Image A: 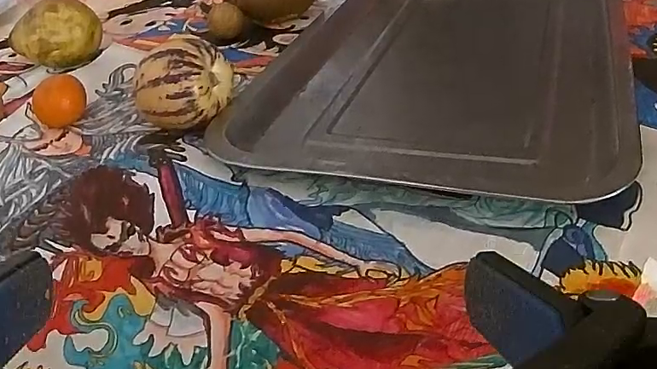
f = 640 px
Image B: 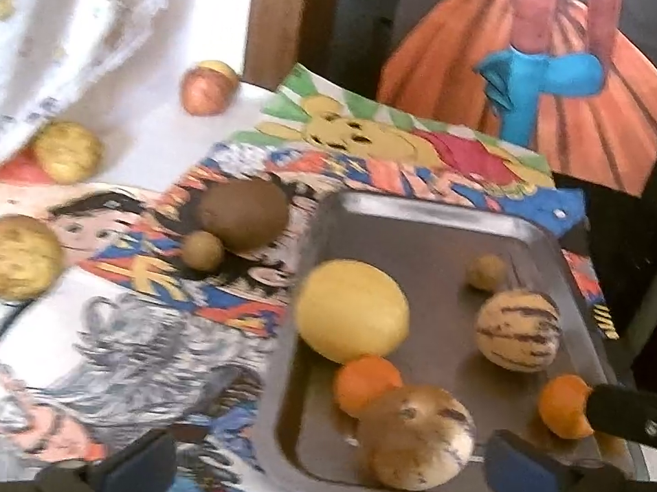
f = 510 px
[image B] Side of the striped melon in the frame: right.
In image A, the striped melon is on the left.
